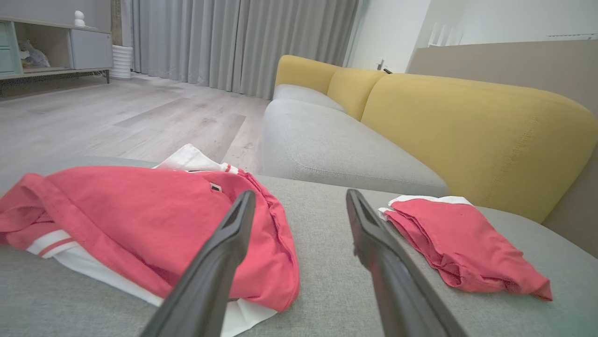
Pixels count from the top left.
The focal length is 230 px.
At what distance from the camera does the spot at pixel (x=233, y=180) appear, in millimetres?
254 millimetres
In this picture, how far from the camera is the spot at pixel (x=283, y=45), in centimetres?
320.9 centimetres
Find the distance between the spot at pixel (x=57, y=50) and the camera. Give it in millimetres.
1710 millimetres
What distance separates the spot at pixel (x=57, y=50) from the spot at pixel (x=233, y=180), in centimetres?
259.2 centimetres
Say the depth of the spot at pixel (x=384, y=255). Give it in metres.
0.073 metres
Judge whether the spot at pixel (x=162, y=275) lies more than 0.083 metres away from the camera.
yes
